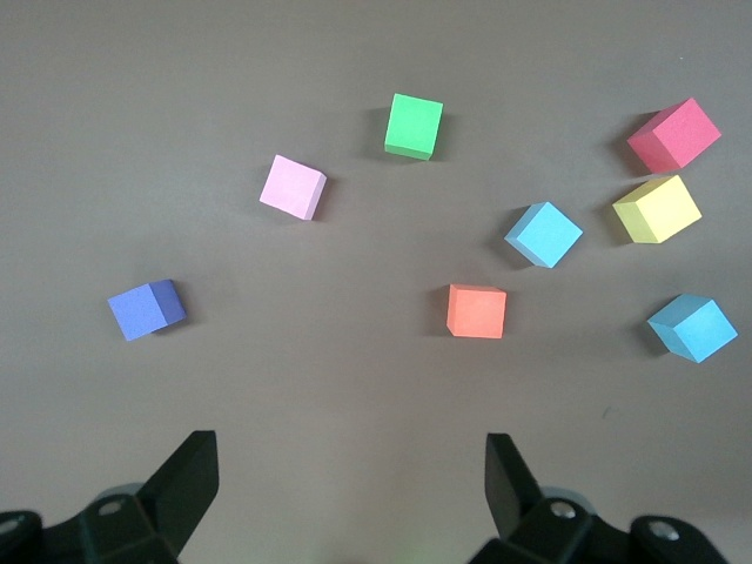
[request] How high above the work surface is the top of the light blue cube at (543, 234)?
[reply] 62mm.
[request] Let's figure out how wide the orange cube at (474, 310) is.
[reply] 70mm.
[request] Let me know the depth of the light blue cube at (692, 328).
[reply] 582mm.
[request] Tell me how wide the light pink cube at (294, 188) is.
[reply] 66mm.
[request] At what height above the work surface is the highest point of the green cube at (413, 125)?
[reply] 60mm.
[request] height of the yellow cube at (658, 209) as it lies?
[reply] 62mm.
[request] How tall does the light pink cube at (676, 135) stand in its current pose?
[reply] 62mm.
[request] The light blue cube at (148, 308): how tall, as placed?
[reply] 58mm.
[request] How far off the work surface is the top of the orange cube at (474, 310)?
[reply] 62mm.
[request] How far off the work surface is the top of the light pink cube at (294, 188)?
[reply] 59mm.
